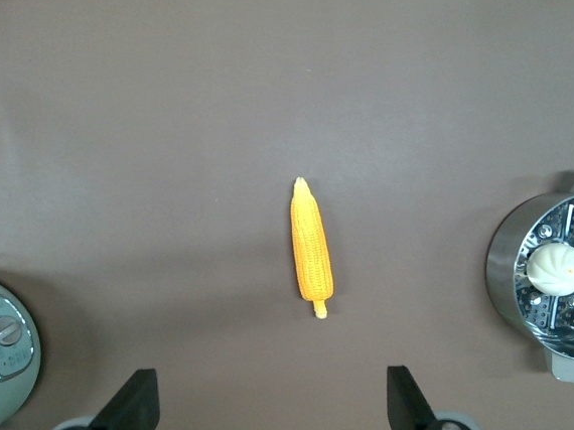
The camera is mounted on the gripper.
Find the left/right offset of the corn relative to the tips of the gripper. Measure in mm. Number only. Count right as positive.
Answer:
+28
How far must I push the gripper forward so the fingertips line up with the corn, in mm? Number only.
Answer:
385
